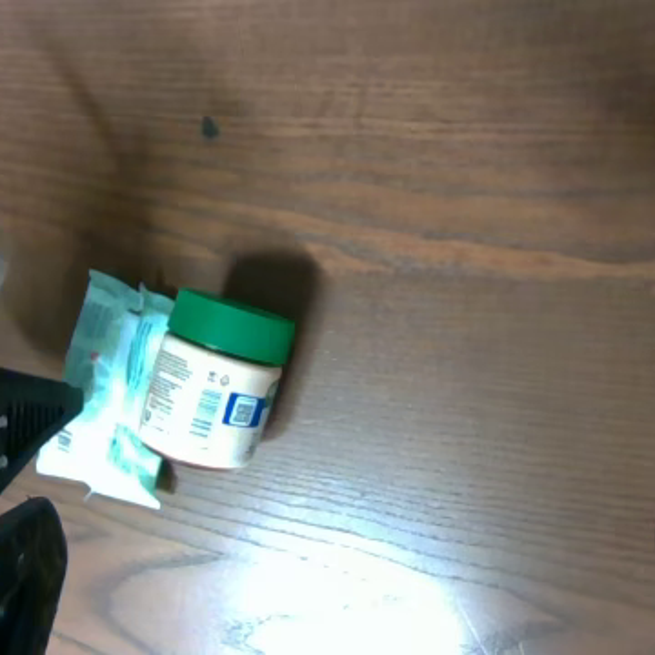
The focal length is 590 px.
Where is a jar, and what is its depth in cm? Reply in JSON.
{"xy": [226, 346], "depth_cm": 29.5}
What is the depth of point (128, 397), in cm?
34.2
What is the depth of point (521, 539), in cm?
31.7
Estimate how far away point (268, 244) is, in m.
0.357
